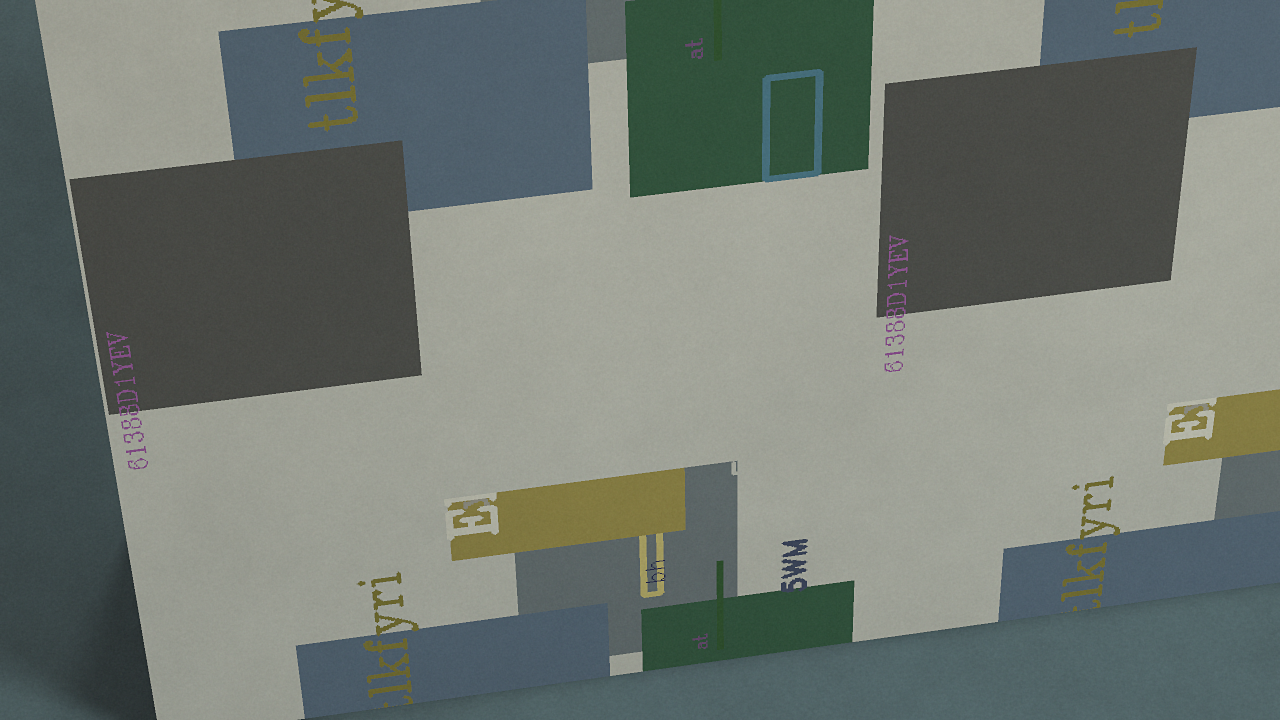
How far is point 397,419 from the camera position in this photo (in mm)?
496

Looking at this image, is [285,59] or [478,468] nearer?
[285,59]

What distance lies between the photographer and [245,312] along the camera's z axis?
47.7 cm

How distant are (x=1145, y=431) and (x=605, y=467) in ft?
0.307

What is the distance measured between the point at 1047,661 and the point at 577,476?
9.4 cm

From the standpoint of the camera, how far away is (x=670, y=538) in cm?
52.3

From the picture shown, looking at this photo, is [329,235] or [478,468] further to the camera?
[478,468]

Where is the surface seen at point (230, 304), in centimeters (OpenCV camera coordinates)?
(-6.3, -0.9, 47.5)

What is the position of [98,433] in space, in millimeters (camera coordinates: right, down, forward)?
(-105, 14, 595)

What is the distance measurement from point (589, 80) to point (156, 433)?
92 millimetres

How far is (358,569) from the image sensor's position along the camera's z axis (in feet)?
1.688

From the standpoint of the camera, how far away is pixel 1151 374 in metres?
0.518

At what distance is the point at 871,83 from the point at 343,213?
0.272 feet

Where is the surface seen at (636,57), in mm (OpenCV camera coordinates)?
(-1, -45, 460)

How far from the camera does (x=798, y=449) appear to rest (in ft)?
1.690

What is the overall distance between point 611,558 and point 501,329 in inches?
2.16

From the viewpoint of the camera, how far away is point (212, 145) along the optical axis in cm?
45.7

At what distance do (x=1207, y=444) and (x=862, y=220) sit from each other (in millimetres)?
85

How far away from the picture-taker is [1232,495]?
540 mm

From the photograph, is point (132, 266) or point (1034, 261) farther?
point (1034, 261)

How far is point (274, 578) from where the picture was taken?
51.2 cm
